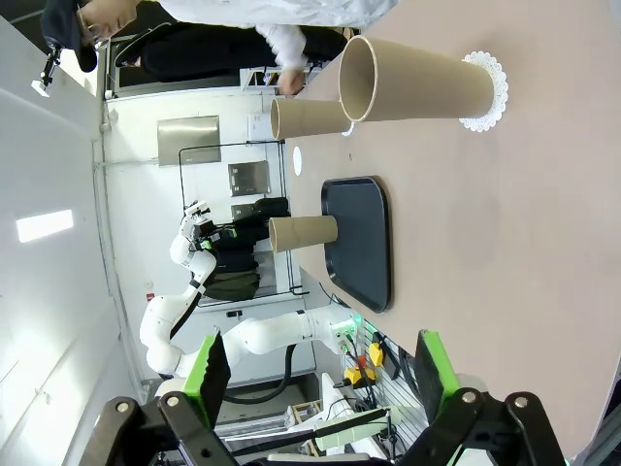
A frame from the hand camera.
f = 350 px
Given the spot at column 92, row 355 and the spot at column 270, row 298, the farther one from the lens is the spot at column 270, row 298.
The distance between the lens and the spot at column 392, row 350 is 0.97 m.
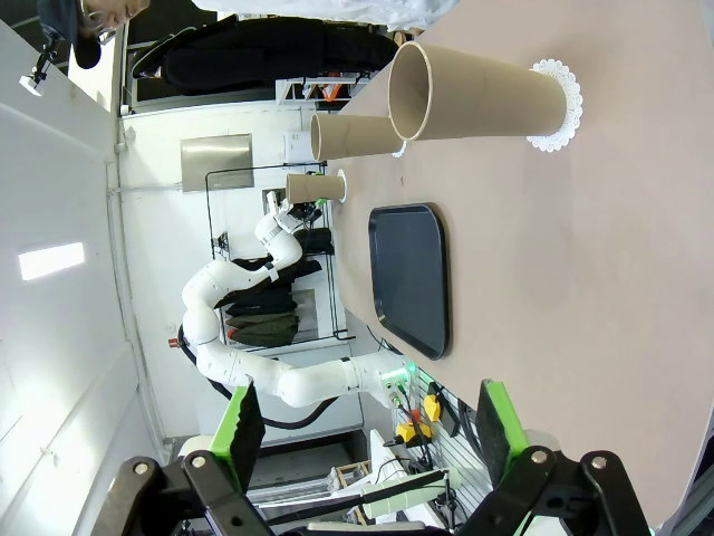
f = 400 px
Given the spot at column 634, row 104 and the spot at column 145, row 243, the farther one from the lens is the spot at column 145, row 243.
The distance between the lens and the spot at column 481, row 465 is 0.85 m.
